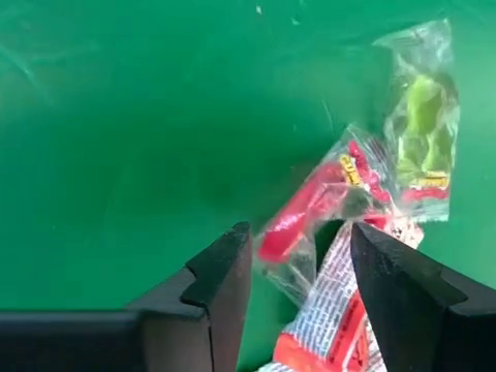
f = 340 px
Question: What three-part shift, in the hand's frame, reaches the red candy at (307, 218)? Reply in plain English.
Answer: Measured from the fingertips in the gripper frame, the red candy at (307, 218) lies 0.0 inches to the left, 0.0 inches up and 0.6 inches forward.

